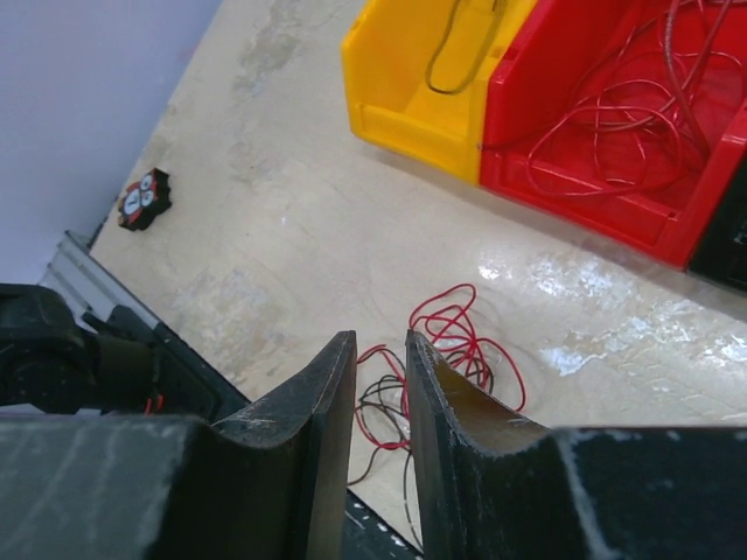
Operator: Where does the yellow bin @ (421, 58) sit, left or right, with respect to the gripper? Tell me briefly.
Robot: From the hand's current position, the yellow bin @ (421, 58) is to the right.
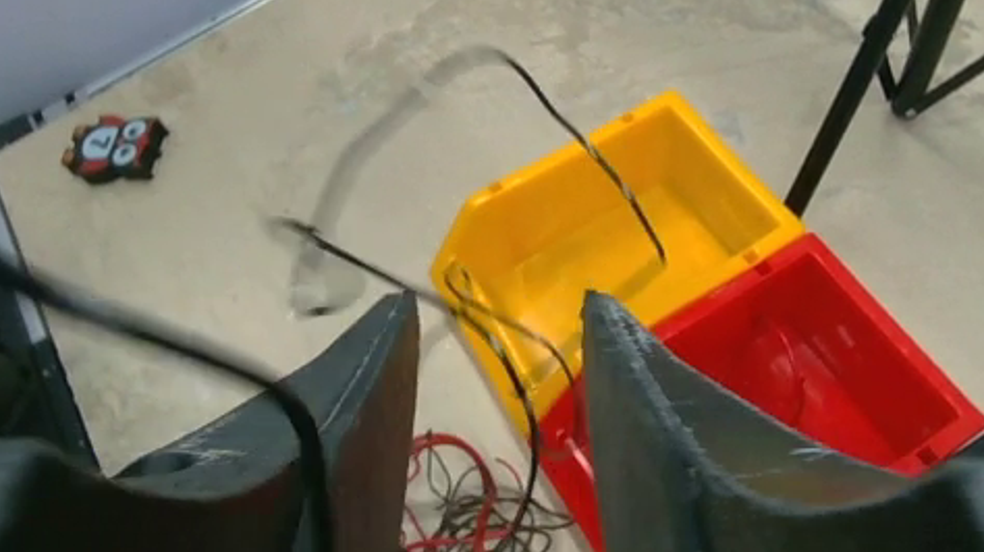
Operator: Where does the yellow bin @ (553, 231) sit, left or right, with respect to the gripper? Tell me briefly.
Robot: From the hand's current position, the yellow bin @ (553, 231) is to the right.
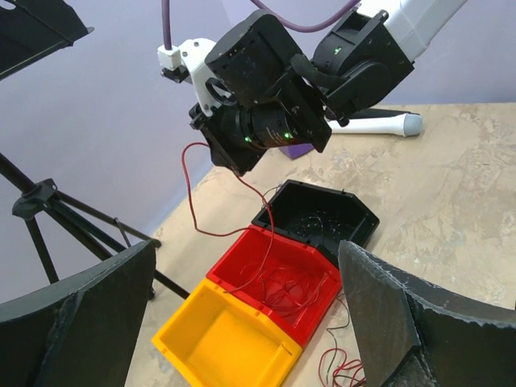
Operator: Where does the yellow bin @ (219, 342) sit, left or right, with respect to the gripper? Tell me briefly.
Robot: From the hand's current position, the yellow bin @ (219, 342) is to the left.
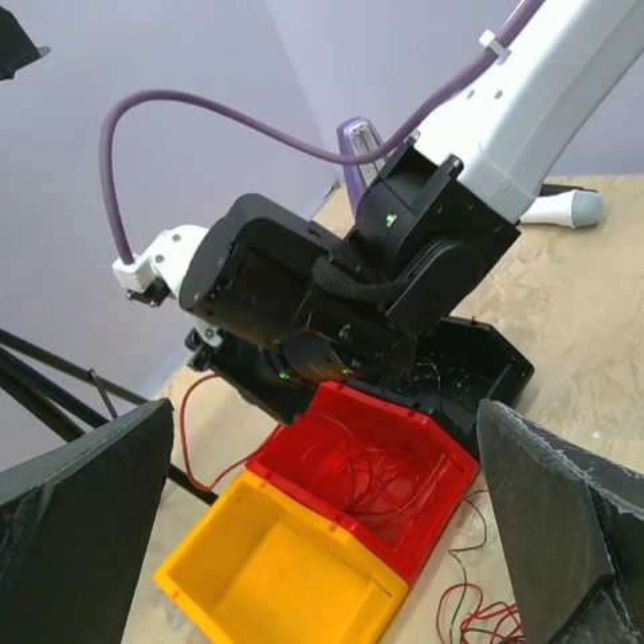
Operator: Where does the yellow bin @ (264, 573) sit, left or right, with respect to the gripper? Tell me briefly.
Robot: From the hand's current position, the yellow bin @ (264, 573) is to the left.
